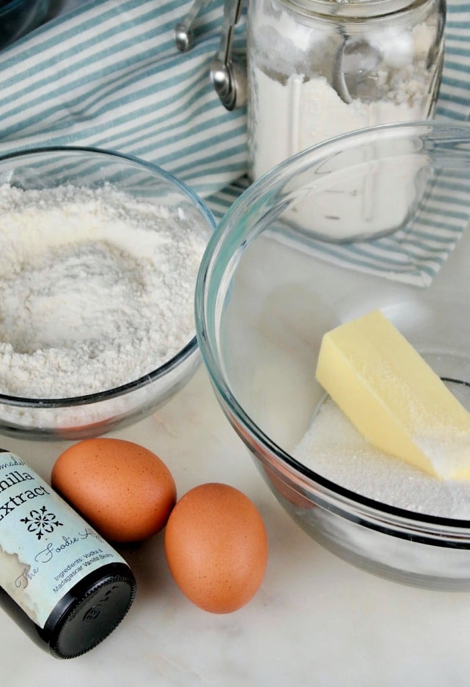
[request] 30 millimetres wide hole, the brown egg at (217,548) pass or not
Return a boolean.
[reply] False
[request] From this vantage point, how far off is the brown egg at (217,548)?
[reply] Estimated at 19.8 inches.
